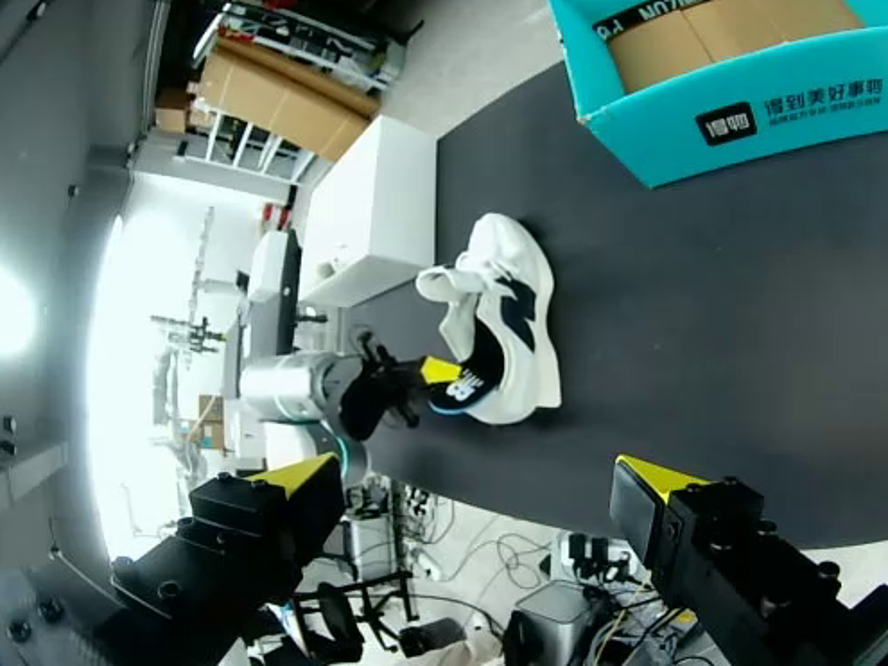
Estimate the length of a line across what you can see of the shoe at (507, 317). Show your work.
Physical span ≈ 13.5 cm
Opposite edges: (439, 326), (546, 313)
Span in the image = √((546 − 439)² + (326 − 313)²) = 108 px
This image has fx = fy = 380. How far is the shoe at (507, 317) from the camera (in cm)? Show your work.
Depth = focal length × physical span / span in the image = 380 × 13.5 / 108 = 47.5 cm
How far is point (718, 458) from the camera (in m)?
0.314
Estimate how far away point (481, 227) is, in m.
0.517
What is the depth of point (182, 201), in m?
3.671
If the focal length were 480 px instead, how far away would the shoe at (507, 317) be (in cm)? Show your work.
Depth = focal length × physical span / span in the image = 480 × 13.5 / 108 = 60.0 cm
